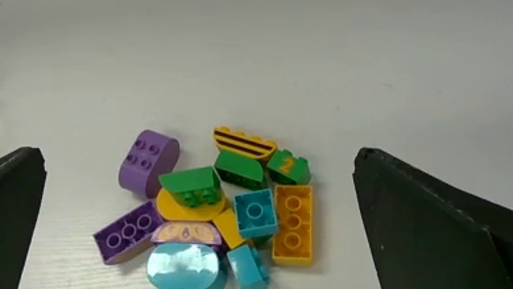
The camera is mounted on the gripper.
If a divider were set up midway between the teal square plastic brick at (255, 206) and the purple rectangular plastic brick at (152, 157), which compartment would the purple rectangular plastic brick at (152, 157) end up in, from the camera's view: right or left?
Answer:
left
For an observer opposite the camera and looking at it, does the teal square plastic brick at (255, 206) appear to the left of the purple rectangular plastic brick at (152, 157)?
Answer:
yes
